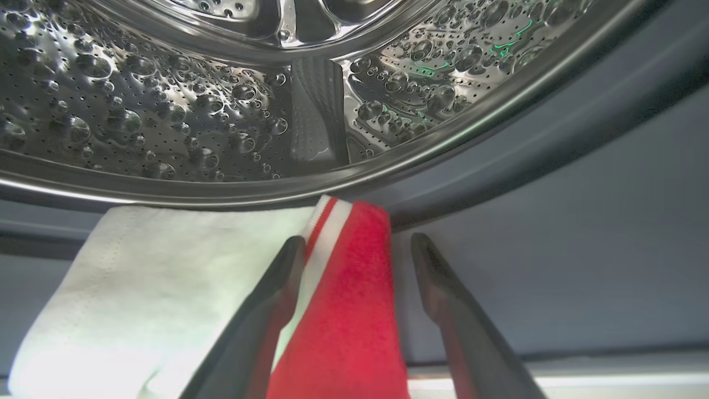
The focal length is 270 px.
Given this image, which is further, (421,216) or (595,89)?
(421,216)

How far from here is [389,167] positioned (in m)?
0.133

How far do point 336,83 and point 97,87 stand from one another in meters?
0.231

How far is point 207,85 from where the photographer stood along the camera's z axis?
305mm

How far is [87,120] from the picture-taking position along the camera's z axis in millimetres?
228

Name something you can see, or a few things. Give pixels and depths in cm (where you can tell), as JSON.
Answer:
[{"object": "white panel", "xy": [155, 277]}, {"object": "steel drum", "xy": [167, 110], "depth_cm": 27.1}, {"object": "grey gasket", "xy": [554, 194]}]

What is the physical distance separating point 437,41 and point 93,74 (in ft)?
1.107

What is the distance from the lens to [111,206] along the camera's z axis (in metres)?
0.138

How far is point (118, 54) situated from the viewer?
0.265 meters

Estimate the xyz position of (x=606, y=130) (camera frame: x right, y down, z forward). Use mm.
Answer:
(73, -23, 75)

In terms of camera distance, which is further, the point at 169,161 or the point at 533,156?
the point at 169,161

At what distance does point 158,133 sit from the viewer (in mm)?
258

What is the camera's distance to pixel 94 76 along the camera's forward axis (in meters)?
0.243

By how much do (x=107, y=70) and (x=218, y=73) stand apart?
0.349 ft

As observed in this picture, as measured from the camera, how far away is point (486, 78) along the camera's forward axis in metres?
0.232

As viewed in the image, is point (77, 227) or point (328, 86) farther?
point (328, 86)

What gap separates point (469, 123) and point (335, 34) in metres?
0.289

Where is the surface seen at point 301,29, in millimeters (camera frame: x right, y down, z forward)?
(-65, -224, 326)
